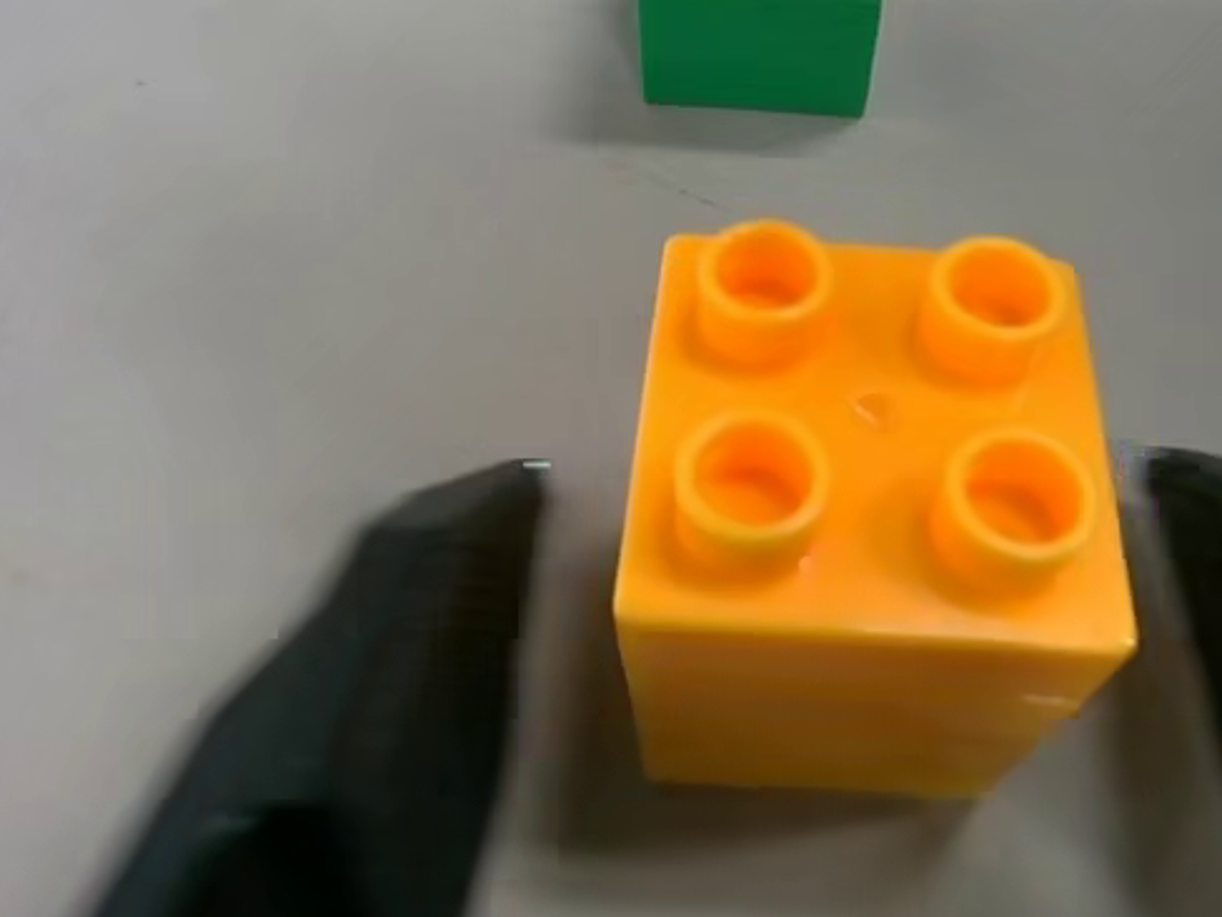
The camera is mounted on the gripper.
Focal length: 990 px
the yellow-orange cube at (x=872, y=590) - width:
1.4 inches
lens-to-yellow-orange cube at (x=872, y=590) distance:
2.6 inches
